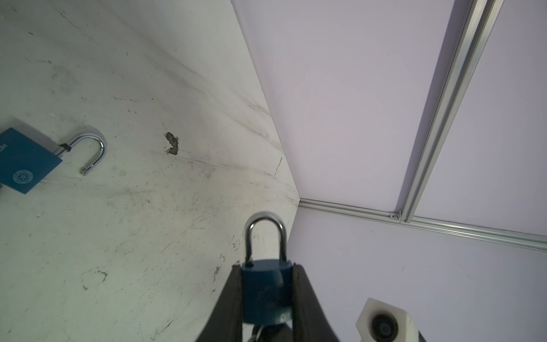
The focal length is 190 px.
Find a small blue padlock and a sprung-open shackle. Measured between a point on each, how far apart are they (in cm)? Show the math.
Small blue padlock: pixel (266, 276), depth ≈ 8.8 cm
Sprung-open shackle: pixel (65, 147), depth ≈ 17.6 cm
Difference across the image ≈ 19.6 cm
Depth difference = 17.6 - 8.8 = 8.8 cm
Straight-line distance = sqrt(difference across the image^2 + depth difference^2) = sqrt(19.6^2 + 8.8^2) = 21.5 cm
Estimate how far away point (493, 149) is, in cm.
41.1
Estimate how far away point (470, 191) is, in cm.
51.3
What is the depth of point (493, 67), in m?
0.313
